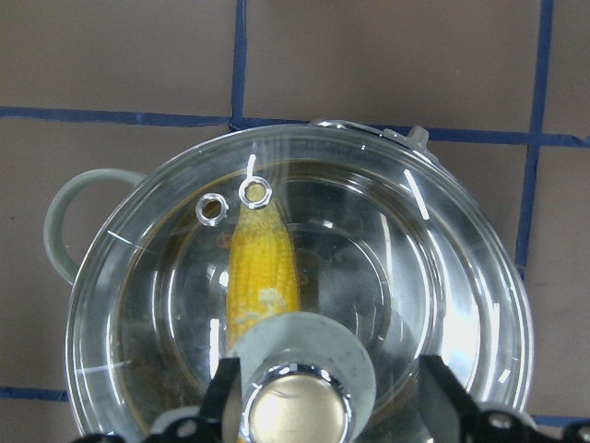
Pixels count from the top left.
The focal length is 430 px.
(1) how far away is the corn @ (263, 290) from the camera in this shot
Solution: 10.4 inches.
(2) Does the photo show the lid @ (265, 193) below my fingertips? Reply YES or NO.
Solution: NO.
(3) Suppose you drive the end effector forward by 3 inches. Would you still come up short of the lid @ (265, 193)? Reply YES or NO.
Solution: YES.
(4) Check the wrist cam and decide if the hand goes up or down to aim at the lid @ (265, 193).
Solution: Up.
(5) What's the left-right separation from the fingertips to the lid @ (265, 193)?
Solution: Left 1.2 inches.
